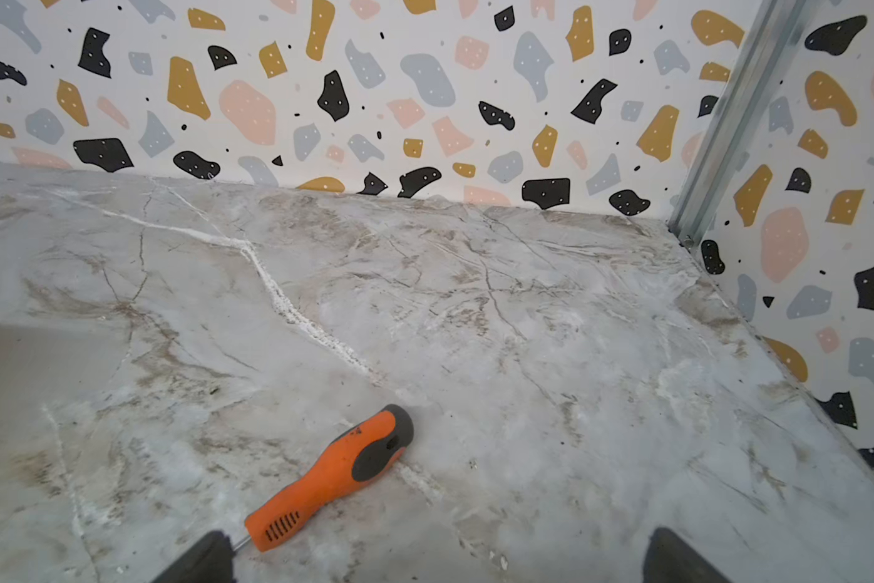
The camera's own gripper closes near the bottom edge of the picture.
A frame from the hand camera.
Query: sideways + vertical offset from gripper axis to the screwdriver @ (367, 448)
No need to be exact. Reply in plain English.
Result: Move 4 centimetres to the left and 5 centimetres down.
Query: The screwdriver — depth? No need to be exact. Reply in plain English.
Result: The depth is 20 centimetres.
